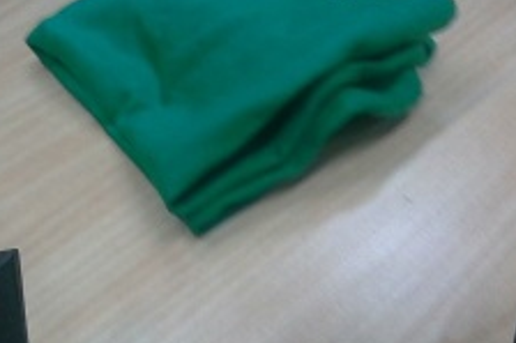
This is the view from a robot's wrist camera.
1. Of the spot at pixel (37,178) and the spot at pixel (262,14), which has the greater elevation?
spot at pixel (262,14)
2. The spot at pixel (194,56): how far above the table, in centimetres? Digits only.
2.8
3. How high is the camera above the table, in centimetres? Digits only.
11.6
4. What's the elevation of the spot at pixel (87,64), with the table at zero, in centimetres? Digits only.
2.0
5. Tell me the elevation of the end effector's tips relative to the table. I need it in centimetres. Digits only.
2.7
